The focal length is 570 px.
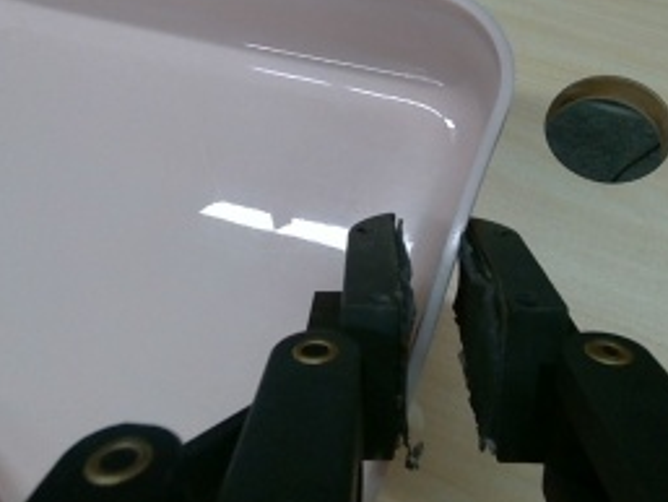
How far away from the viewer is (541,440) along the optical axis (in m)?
0.075

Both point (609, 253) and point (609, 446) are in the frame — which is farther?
point (609, 253)

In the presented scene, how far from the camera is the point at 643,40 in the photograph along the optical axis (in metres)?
0.226

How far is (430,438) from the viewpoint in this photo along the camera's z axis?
0.646ft

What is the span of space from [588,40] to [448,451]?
17.9 centimetres

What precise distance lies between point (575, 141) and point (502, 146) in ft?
0.100

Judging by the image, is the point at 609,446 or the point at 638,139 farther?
the point at 638,139

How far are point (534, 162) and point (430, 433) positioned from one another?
11.2 cm

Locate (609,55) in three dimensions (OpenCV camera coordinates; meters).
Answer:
(0.117, -0.083, 0.227)

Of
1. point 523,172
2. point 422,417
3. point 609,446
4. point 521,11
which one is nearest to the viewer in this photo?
point 609,446

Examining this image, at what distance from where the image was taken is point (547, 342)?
0.240 feet

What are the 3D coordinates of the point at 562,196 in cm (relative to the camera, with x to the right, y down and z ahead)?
(8.9, -2.1, 21.3)

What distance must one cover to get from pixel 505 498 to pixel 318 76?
5.88 inches

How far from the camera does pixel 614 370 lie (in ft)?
0.212

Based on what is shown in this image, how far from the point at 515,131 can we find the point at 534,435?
17.4cm

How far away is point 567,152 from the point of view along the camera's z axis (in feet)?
0.728

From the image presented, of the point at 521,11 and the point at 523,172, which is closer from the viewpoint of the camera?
the point at 523,172

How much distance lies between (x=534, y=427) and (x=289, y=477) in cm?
4.0

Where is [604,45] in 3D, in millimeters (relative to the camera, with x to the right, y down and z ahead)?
(116, -88, 229)

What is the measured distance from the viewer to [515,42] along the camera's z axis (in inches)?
9.44

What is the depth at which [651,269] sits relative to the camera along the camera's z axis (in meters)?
0.196

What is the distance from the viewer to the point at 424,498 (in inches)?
7.56

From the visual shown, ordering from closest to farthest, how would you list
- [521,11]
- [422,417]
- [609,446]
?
[609,446] → [422,417] → [521,11]
